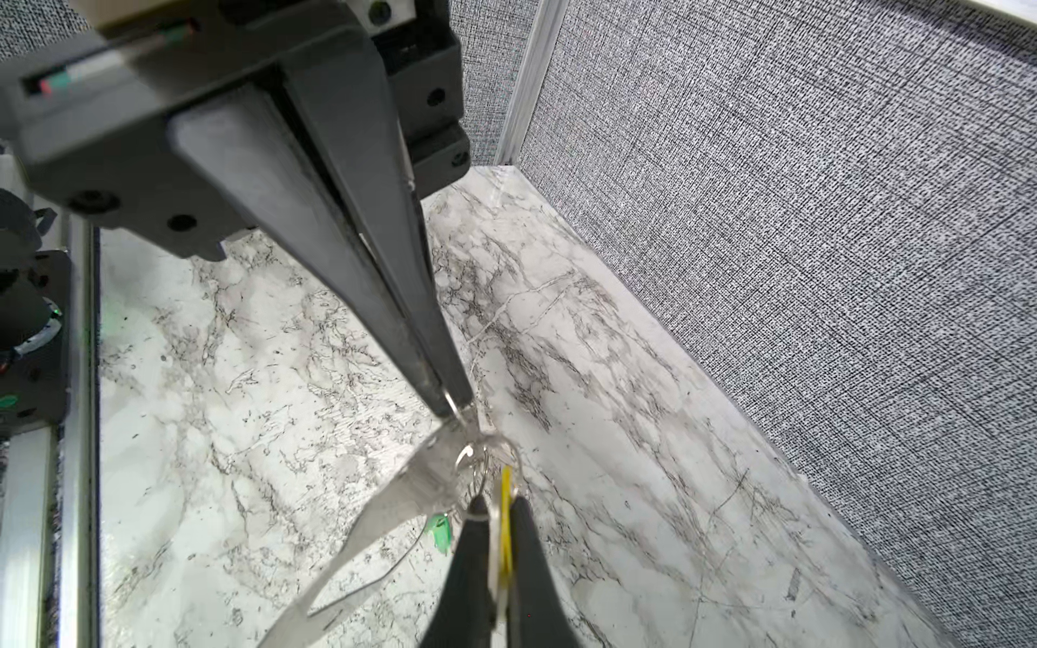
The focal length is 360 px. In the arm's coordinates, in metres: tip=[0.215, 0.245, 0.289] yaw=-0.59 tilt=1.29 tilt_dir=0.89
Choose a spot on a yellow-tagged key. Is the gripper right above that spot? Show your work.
Yellow-tagged key: pixel (506, 539)
Going straight down, the gripper lands: below the image
Error right in the image ~ -0.002 m
Error up in the image ~ -0.008 m (measured parallel to the ground, though from here the point appears above the landing spot)
Image right, in the arm's axes = (cos(yaw), sin(yaw)) = (cos(-0.59), sin(-0.59)) = (0.831, -0.556)
Image up, in the arm's axes = (-sin(yaw), cos(yaw)) = (0.556, 0.831)
Move = error right * image right + error up * image up = -0.002 * (0.831, -0.556) + (-0.008) * (0.556, 0.831) = (-0.006, -0.006) m
Target = tip + move = (0.215, 0.245) + (-0.006, -0.006) = (0.209, 0.239) m
Distance to move = sqrt((-0.006)**2 + (-0.006)**2) = 0.008 m
Lined up (within 0.02 m)? 0.008 < 0.02, so yes
